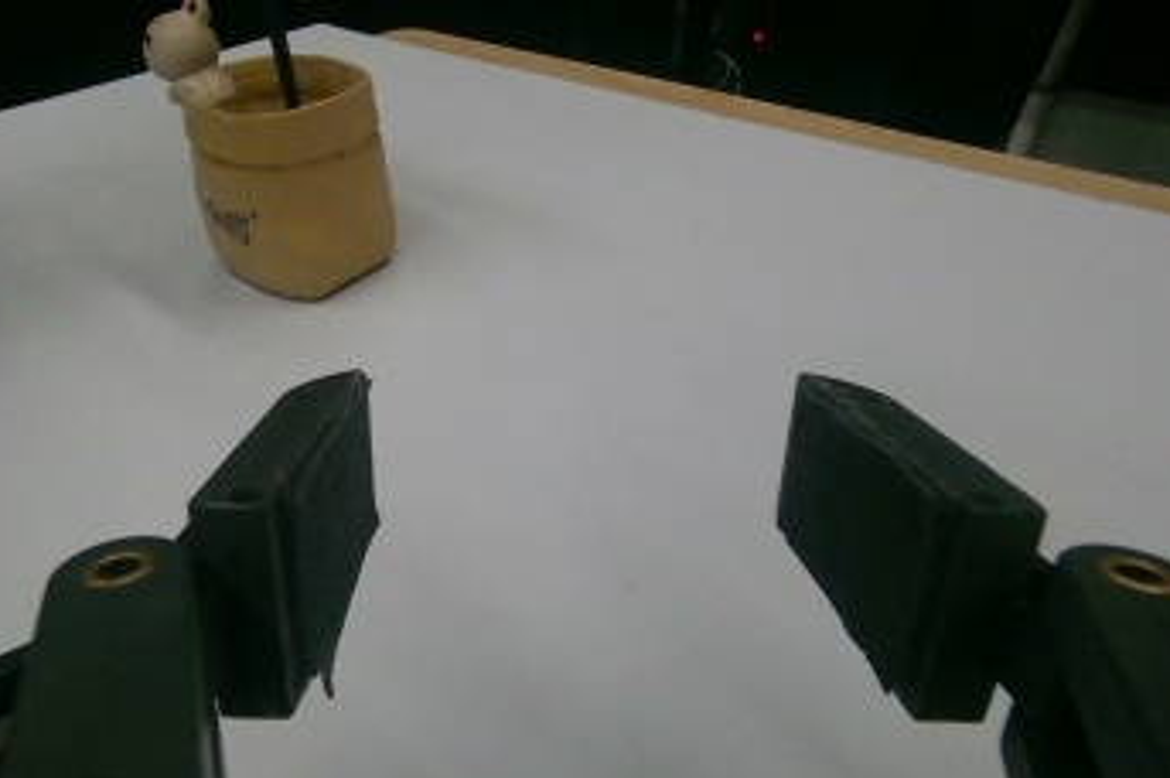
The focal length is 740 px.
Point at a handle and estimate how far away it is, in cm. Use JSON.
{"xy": [284, 52], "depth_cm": 28.2}
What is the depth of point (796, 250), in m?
0.324
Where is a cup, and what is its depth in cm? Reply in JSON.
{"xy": [295, 175], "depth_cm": 27.2}
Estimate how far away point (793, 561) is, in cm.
19.8
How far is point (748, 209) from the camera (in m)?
0.353
